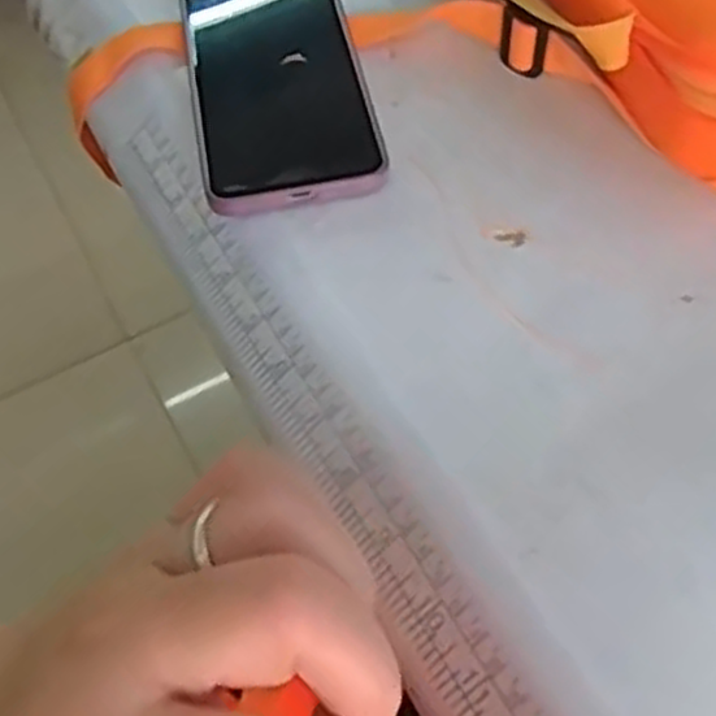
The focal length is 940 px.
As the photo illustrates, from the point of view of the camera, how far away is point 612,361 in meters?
0.333

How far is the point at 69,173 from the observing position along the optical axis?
120.6 centimetres

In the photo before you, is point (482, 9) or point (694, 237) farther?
point (482, 9)

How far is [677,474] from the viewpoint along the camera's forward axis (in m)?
0.309

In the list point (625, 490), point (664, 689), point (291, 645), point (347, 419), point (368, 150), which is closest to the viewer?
point (291, 645)

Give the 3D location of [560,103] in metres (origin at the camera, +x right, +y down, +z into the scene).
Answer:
(0.091, -0.114, 0.410)

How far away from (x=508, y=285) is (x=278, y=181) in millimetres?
99

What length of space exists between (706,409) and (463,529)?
0.091m

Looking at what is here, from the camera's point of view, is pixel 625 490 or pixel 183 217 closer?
pixel 625 490

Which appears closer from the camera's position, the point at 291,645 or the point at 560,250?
the point at 291,645

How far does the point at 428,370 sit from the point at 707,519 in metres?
0.101

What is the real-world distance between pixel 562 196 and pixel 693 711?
0.194 meters

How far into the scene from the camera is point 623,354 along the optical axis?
33.5 centimetres

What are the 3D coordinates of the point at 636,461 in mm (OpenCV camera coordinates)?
(89, 32, 312)

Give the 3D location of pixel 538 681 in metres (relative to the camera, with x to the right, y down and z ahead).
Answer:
(0.052, 0.092, 0.287)

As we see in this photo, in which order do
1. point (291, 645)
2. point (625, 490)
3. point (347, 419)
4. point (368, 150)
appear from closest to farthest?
point (291, 645) < point (625, 490) < point (347, 419) < point (368, 150)

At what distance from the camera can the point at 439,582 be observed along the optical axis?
0.309 m

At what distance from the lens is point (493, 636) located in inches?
11.67

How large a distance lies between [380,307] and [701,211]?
0.135 meters

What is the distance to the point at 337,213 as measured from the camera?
375mm

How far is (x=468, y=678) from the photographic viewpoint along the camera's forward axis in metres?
0.299

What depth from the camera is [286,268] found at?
1.212 ft

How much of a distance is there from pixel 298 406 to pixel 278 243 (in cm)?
6.9
